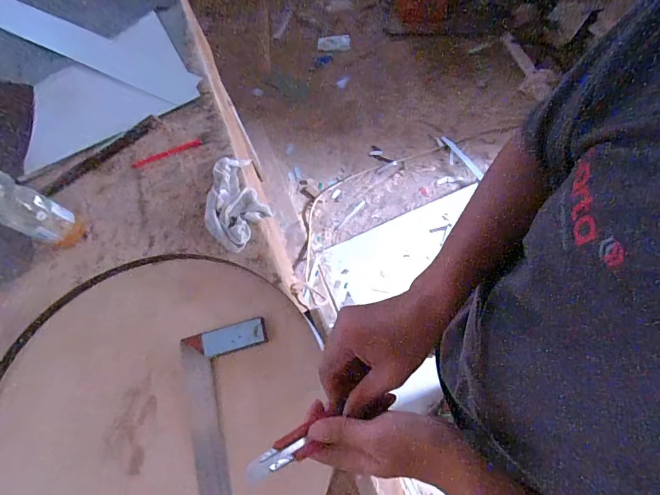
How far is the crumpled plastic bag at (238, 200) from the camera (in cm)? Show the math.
Edge pixels: (238, 159), (238, 252)
True span ≈ 17.4 cm
Span in the image = 252 − 159 = 93 px
Focal length ≈ 390 px
Distance from the camera = focal length × true span ÷ span in the image = 390 × 17.4 ÷ 93 = 73.0 cm
